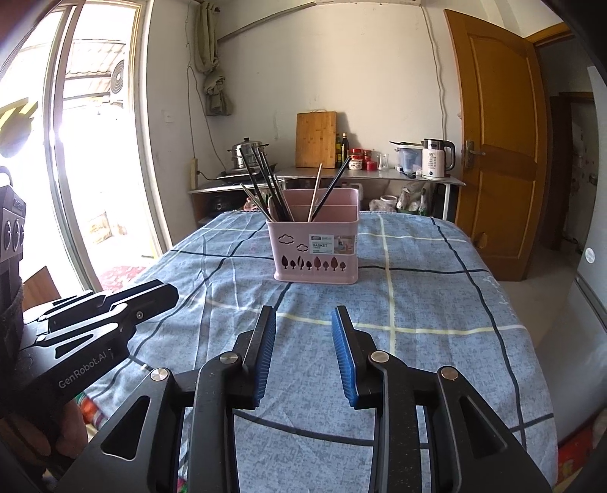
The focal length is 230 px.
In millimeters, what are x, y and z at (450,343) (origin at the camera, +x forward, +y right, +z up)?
(239, 189, -114)

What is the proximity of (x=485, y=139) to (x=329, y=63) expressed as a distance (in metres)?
1.226

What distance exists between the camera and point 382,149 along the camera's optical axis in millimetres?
1531

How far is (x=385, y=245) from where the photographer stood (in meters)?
0.497

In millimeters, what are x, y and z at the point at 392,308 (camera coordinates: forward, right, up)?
(314, 130, -78)

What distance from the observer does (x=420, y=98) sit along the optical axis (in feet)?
4.129

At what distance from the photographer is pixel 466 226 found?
1.277 m

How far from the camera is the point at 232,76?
4.916 ft

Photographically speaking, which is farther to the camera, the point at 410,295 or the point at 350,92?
the point at 350,92

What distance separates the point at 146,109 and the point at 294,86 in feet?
3.614

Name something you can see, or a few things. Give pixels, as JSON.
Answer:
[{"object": "window", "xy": [95, 152]}]

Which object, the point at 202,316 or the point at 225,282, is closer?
the point at 202,316

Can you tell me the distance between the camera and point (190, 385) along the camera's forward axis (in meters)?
0.067

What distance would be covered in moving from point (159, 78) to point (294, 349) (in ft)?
5.839

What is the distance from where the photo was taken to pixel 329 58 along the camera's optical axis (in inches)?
50.96

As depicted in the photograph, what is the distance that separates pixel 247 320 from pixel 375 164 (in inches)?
58.92

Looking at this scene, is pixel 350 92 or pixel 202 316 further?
pixel 350 92

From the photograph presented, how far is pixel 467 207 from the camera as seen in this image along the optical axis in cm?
121.4
